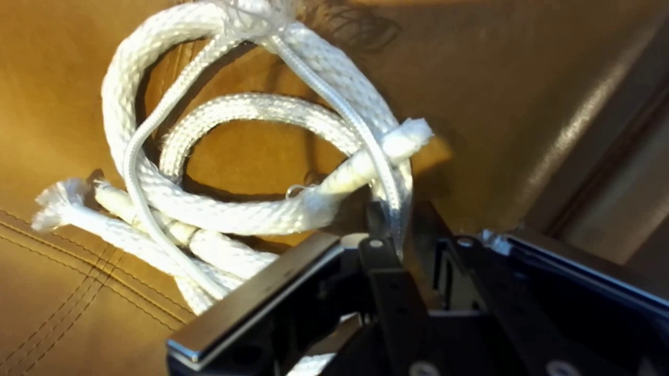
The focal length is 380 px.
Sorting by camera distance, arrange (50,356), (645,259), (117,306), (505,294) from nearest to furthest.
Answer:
(505,294)
(645,259)
(50,356)
(117,306)

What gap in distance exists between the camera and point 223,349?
3.34 inches

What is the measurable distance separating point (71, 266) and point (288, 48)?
0.614ft

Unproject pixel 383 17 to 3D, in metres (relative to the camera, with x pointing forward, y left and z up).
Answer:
(0.177, -0.023, 0.079)

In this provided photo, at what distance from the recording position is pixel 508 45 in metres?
0.168

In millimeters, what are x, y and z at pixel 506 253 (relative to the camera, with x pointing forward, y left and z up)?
(131, -59, -22)

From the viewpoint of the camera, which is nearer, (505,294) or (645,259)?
(505,294)

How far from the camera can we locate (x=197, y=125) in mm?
209

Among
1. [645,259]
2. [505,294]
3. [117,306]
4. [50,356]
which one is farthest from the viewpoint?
[117,306]

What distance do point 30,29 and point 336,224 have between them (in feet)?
0.674

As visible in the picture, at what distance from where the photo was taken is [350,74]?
171 mm

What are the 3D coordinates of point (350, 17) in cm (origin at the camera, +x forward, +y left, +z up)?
(18.1, -0.8, 8.1)

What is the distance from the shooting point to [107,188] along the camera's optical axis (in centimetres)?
22.4

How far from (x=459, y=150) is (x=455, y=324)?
0.354 ft

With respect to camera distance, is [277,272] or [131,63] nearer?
[277,272]

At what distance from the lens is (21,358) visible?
0.646 feet

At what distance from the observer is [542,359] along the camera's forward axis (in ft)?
0.257

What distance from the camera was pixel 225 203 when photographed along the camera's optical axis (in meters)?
0.203

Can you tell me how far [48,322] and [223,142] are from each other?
0.140 meters

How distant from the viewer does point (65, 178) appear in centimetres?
24.0

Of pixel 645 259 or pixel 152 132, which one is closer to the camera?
pixel 645 259

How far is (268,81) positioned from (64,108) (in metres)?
0.130

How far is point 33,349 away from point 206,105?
15.7 cm
